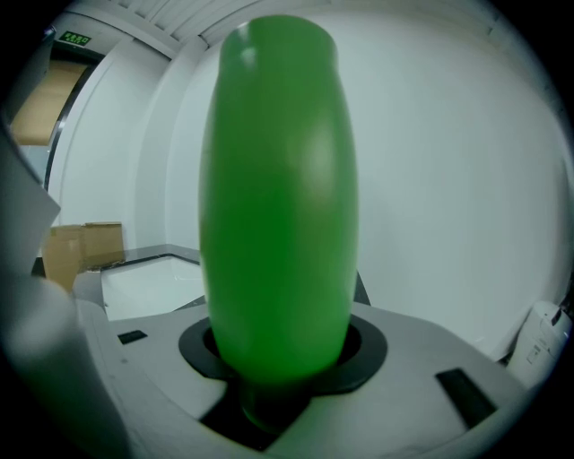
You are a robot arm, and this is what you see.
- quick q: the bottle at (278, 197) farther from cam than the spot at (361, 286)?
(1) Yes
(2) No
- (2)
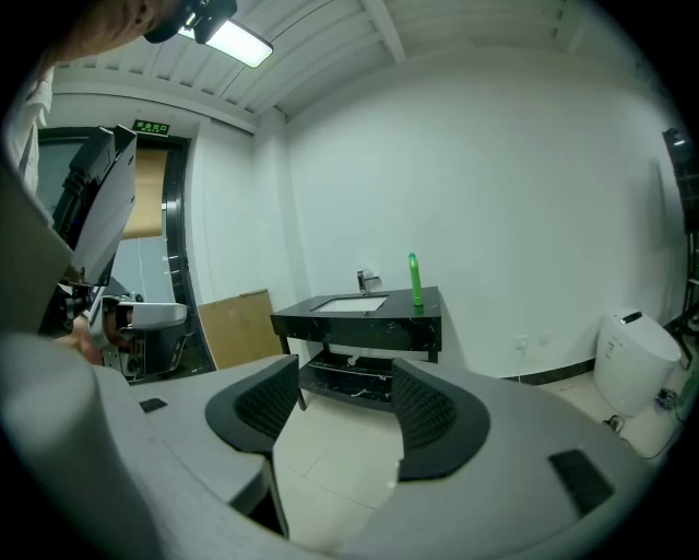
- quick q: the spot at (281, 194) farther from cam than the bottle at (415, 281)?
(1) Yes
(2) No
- (1)
